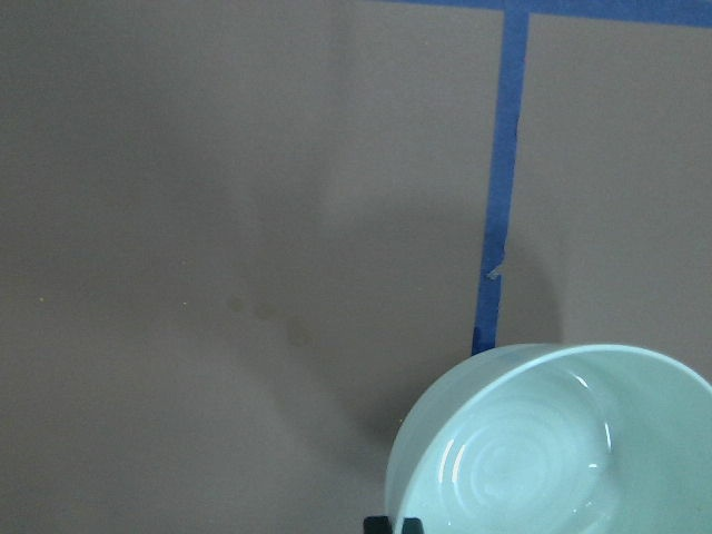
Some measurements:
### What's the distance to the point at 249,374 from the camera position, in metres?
0.208 m

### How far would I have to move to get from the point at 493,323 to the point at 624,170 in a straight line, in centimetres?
8.1 cm

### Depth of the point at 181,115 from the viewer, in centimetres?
18.5 cm

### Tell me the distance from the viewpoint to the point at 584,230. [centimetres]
21.1 cm

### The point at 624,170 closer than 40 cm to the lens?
yes

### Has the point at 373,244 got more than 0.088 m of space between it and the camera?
yes

